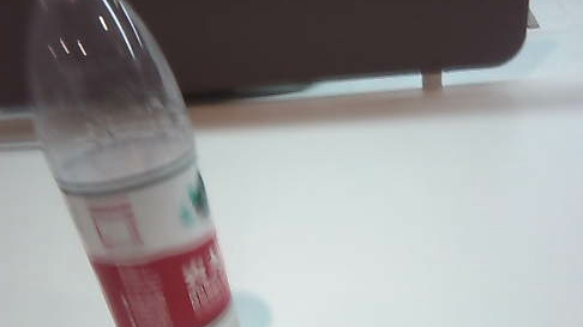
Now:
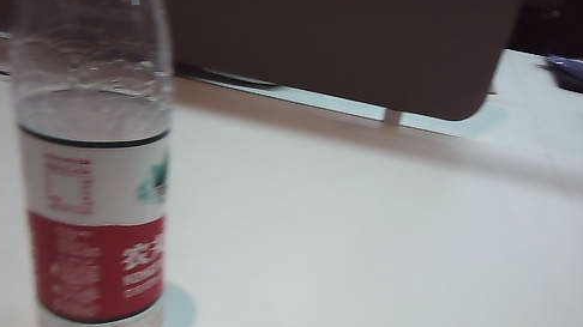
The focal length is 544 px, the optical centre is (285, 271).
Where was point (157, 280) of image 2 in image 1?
[223, 291]
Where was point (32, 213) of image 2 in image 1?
[94, 259]
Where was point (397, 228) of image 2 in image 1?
[454, 188]
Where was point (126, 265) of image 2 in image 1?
[188, 284]
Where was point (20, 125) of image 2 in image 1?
[63, 188]
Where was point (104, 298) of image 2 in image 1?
[176, 318]
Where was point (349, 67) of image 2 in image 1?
[376, 44]
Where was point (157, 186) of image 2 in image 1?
[195, 207]
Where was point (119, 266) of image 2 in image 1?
[181, 286]
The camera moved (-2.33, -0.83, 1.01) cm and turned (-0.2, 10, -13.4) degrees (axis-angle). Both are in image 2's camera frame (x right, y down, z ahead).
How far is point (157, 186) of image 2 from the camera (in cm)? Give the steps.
In image 1: (195, 207)
Lens distortion: small
With the camera's turn undone = (195, 207) rotated by (0.2, -10, 13.4) degrees = (113, 171)
Disparity in x = 113 - 157 = -44 px
Pixels from centre = 113 - 285 = -172 px
Depth = (focal length * move right - pixels from centre * move ahead) / disparity = (544 * (-2.33) - (-172) * 1.01) / (-44) = (-1267.52 - (-173.72)) / (-44) = -1093.8 / (-44) = 24.9 cm
